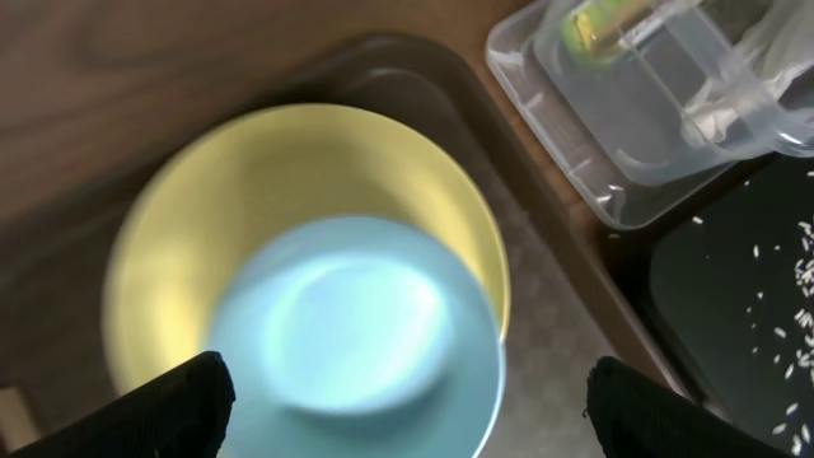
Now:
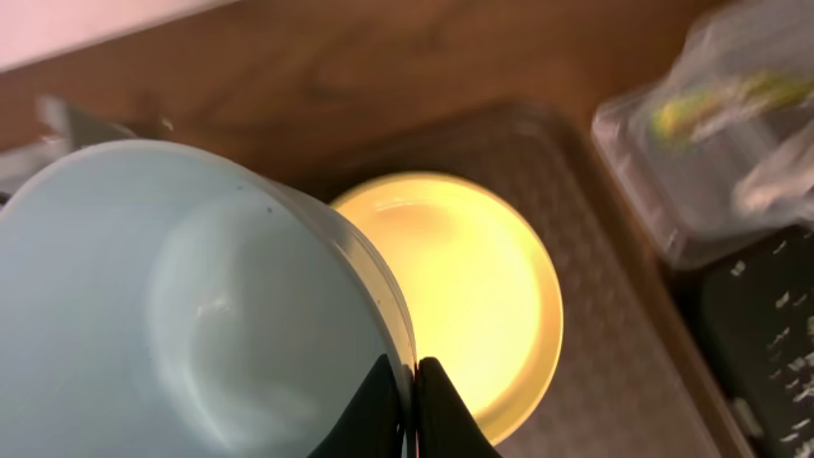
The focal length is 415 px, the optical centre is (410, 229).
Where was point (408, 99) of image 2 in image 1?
[229, 59]
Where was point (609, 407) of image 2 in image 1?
[552, 433]
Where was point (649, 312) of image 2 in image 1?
[590, 297]
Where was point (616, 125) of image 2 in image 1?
[519, 50]
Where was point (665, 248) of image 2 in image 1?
[601, 208]
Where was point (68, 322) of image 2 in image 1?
out of view
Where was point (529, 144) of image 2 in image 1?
[404, 93]
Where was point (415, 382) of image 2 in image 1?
on the gripper
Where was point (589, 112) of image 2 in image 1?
[481, 40]
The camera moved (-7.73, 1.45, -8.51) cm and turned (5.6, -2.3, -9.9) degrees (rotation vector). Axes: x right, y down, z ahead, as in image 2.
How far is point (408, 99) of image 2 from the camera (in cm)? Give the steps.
Match in image 1: (229, 59)
Lens distortion: small
With the camera's turn undone = (229, 59) rotated by (-5.6, 2.3, 9.9) degrees = (281, 81)
Parallax in x = 281 - 408 = -127 px
Pixels from centre = 281 - 410 = -129 px
Depth = (focal length * move right - pixels from centre * move ahead) / parallax = (415 * (-7.73) - (-129) * (-8.51)) / (-127) = (-3207.95 - 1097.79) / (-127) = -4305.74 / (-127) = 33.9 cm
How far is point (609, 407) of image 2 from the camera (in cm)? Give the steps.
Match in image 1: (552, 433)
Lens distortion: small
With the camera's turn undone = (552, 433) rotated by (-5.6, 2.3, 9.9) degrees = (536, 514)
Parallax in y = 514 - 407 = 107 px
Pixels from centre = 514 - 229 = 285 px
Depth = (focal length * move down - pixels from centre * move ahead) / parallax = (415 * 1.45 - 285 * (-8.51)) / 107 = (601.75 - (-2425.35)) / 107 = 3027.1 / 107 = 28.3 cm
